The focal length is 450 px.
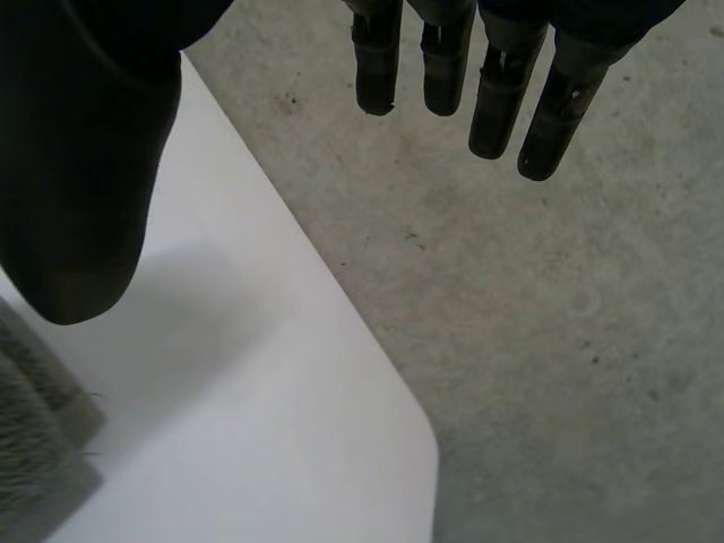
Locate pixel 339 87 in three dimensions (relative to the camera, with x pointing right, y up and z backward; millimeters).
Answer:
(-20, 198, -488)

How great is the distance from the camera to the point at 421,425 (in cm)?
53.8

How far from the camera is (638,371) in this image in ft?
1.624

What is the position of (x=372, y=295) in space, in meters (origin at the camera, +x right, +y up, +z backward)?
(0.018, -0.034, -0.544)

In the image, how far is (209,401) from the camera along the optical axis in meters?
0.271

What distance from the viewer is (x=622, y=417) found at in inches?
20.18

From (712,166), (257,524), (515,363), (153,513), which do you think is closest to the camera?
(153,513)

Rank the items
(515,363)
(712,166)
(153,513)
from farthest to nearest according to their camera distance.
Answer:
(515,363) > (712,166) > (153,513)

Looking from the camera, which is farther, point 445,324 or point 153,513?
point 445,324

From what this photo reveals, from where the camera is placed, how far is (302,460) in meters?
0.314

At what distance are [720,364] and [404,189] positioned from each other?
15.30 inches

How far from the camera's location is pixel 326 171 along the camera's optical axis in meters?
0.516

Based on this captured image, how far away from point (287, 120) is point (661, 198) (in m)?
0.404

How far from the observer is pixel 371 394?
0.464 metres

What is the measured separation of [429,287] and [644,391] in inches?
10.56

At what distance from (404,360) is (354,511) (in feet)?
0.783

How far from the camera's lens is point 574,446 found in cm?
53.5

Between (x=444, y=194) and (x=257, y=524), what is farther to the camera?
(x=444, y=194)

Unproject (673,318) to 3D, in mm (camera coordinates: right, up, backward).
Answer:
(337, -54, -472)

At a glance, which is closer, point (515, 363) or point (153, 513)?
point (153, 513)

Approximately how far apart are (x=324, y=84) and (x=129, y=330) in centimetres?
35.2

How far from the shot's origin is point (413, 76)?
467mm

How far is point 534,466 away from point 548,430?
0.056 meters
